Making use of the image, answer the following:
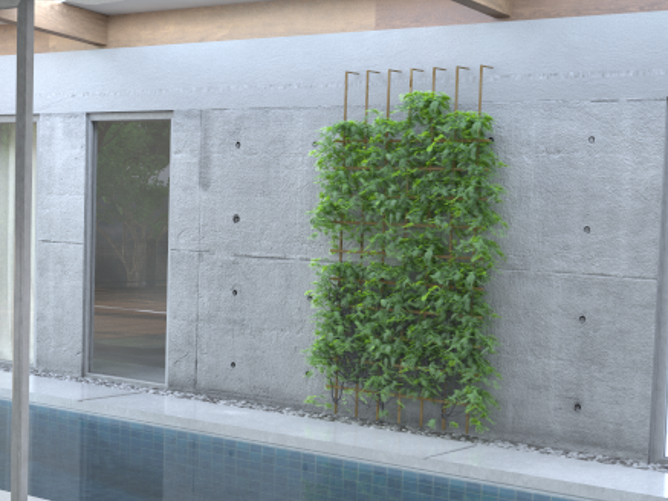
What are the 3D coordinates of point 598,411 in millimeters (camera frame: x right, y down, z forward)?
(1847, 1130, 9523)

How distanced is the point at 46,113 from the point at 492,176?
498 centimetres

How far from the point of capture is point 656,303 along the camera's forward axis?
927cm

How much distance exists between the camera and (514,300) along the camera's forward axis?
9907 millimetres

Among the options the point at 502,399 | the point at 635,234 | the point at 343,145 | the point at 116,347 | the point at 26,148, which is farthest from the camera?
the point at 116,347

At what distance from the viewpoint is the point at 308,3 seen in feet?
36.5

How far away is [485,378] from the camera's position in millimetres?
9849

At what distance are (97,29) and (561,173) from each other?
16.0ft

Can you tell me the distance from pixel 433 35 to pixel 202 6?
2.47 meters

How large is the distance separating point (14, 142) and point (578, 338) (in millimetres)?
4449

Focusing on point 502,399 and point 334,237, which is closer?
point 502,399

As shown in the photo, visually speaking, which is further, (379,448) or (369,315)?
(369,315)

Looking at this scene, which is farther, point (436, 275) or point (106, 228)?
point (106, 228)

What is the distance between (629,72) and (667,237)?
116 cm

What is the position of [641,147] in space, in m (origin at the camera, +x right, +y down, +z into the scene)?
(2.08, -0.70, 9.32)

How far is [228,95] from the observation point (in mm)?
11524

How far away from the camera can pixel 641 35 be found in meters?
9.32

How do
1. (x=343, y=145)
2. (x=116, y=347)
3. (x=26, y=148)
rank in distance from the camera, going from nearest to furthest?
(x=26, y=148), (x=343, y=145), (x=116, y=347)

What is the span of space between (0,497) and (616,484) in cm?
382

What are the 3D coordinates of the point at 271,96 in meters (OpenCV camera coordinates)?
(-0.52, -1.27, 11.25)

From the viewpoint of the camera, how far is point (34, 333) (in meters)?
13.1

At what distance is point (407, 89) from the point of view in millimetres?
10444

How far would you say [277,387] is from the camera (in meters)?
11.2
